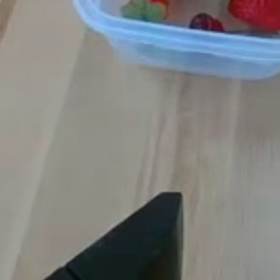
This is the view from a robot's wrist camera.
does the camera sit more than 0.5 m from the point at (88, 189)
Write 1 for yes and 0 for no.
0
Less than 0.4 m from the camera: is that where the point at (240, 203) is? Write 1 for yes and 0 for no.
1
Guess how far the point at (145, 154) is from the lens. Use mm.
around 296 mm
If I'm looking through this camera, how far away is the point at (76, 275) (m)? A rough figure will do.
around 0.07 m
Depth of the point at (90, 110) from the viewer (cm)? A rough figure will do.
around 31 cm
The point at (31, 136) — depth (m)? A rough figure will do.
around 0.30 m
